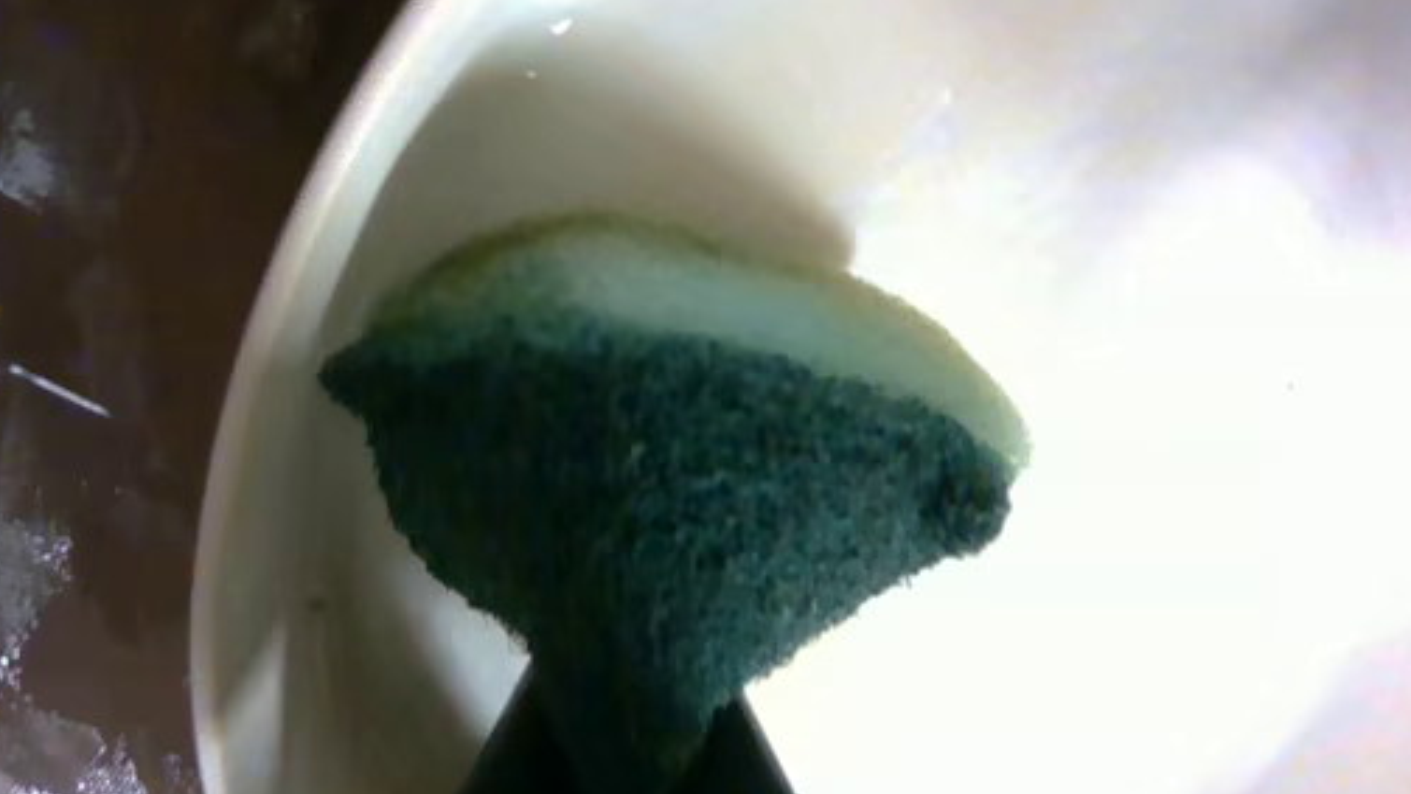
The estimated width of the green sponge at pixel (697, 441) is 4.5 centimeters.
The camera depth at the green sponge at pixel (697, 441) is 6.8 centimeters.
